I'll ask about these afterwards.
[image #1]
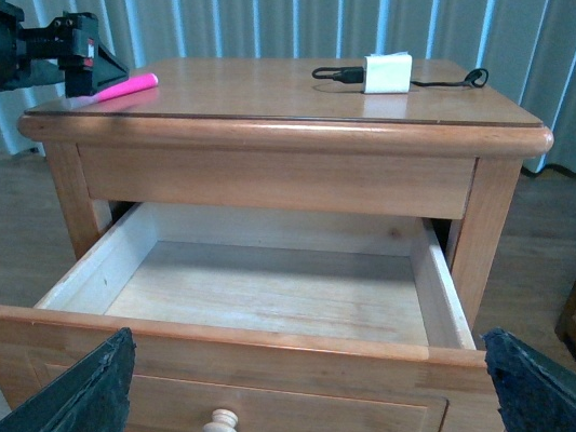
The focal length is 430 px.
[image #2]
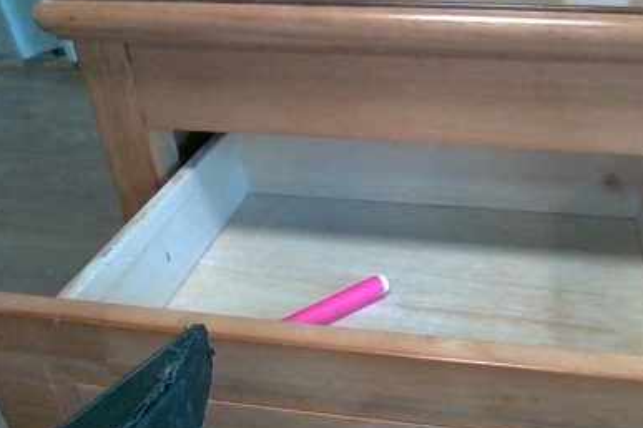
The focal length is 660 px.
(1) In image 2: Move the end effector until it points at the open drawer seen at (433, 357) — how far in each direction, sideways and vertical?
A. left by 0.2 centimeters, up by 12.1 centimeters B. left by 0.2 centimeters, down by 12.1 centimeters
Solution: B
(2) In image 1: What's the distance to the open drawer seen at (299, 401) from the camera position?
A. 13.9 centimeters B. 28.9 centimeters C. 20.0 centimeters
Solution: B
